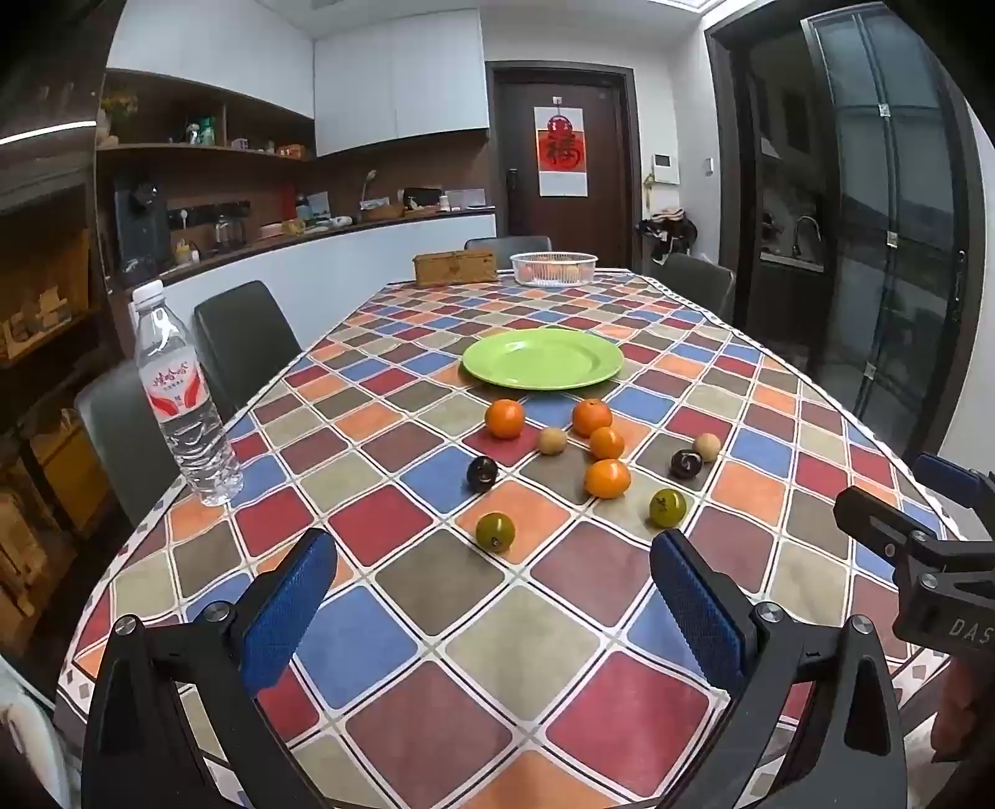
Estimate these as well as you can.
- To tow the green tomato located at <668, 506> closer to the centre of the photo, which side of it should the rope be tied to, left or right?
- Left
- Suppose the frame gets spun around a half turn. Would the orange located at <505, 417> then be to the right or left of the green tomato located at <668, 506>?
- Right
